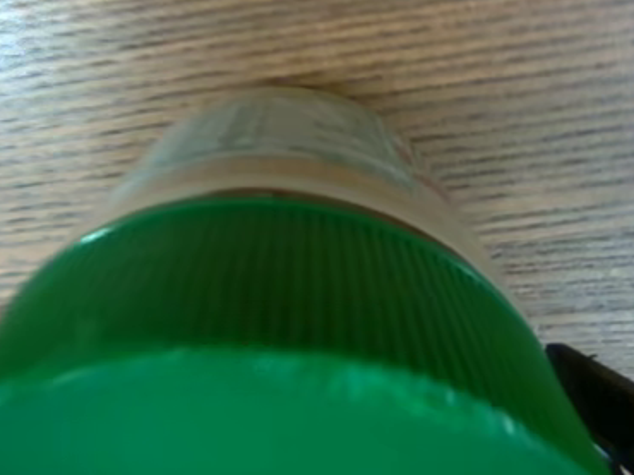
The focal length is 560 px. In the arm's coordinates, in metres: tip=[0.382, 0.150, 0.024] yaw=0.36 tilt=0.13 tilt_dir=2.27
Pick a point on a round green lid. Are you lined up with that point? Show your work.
Round green lid: pixel (256, 335)
Spot straight below the gripper: (273, 273)
Offset right in the image ≈ 0.002 m
Offset up in the image ≈ 0.033 m, after correcting for the viewing angle (in raw pixels, the point is below the landing spot)
Image right, in the arm's axes = (cos(yaw), sin(yaw)) = (cos(0.36), sin(0.36)) = (0.936, 0.352)
Image up, in the arm's axes = (-sin(yaw), cos(yaw)) = (-0.352, 0.936)
Move = offset right · image right + offset up · image up = 0.002 · (0.936, 0.352) + 0.033 · (-0.352, 0.936) = (-0.010, 0.032) m
New position = tip + move = (0.382, 0.150) + (-0.010, 0.032) = (0.372, 0.182) m
Distance to move = √((-0.010)² + 0.032²) = 0.034 m
Lined up (within 0.02 m)? 0.034 ≥ 0.02, so no
